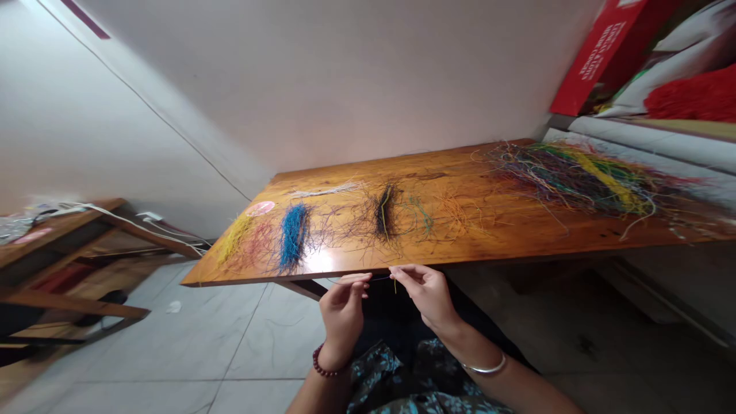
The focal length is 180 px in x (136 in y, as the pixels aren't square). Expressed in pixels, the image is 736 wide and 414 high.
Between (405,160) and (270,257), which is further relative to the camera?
(405,160)

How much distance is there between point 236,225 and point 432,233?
606mm

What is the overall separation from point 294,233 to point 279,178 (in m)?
0.54

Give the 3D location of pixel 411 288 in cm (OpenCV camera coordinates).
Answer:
(5.7, 15.3, 26.5)

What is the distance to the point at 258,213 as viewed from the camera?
2.140 feet

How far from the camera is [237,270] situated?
452 millimetres

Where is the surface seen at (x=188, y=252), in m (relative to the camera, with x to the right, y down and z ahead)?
(-1.555, 0.480, 1.522)

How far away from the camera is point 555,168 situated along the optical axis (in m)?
0.45

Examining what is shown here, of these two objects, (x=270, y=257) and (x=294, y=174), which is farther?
(x=294, y=174)

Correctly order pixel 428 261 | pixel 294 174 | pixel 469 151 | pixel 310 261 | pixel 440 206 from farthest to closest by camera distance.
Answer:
pixel 294 174
pixel 469 151
pixel 440 206
pixel 310 261
pixel 428 261

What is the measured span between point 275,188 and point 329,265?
23.47 inches

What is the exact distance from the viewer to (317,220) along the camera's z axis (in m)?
0.56

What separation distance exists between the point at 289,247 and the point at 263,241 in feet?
0.40

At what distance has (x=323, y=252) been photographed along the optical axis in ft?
1.49

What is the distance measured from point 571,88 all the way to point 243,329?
6.807 ft

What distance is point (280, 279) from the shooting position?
422 mm

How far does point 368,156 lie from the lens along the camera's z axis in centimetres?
85.3

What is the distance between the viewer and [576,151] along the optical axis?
0.49m

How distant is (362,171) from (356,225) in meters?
0.39

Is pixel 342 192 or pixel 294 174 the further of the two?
pixel 294 174

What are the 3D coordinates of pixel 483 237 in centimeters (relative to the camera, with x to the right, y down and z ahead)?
(25.0, 8.5, 41.1)

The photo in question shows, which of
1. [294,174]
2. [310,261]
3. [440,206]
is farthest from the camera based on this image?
[294,174]

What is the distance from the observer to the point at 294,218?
0.54 m
